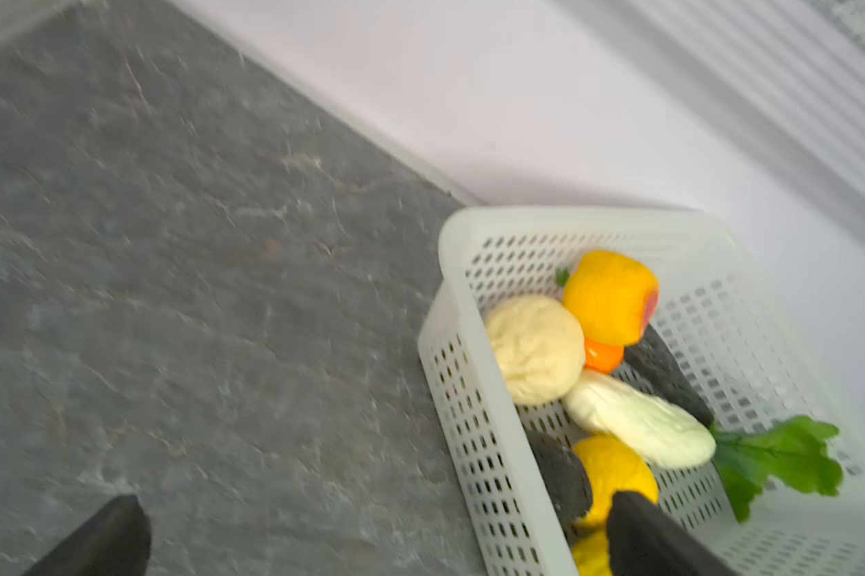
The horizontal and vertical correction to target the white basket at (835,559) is 31.1 centimeters to the right and 21.4 centimeters down.
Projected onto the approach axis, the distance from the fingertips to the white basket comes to 12.5 centimeters.
